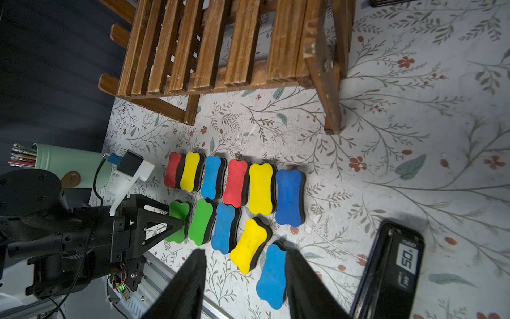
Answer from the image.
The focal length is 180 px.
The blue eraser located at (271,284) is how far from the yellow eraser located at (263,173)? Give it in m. ~0.140 m
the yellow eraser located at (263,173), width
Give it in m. ~0.037 m
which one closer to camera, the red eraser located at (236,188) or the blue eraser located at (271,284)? the blue eraser
